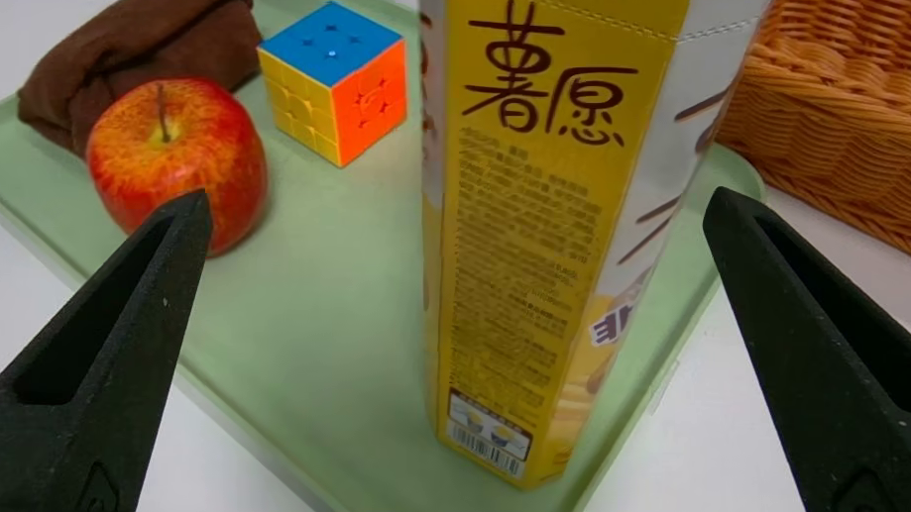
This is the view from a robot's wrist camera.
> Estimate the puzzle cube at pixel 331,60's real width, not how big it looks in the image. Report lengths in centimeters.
About 8.4 cm.
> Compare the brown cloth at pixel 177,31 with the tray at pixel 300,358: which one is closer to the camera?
The tray.
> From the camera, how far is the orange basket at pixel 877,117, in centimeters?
About 25.1 cm.
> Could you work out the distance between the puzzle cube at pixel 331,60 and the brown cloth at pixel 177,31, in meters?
About 0.093 m.
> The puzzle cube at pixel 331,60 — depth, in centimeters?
About 32.1 cm.
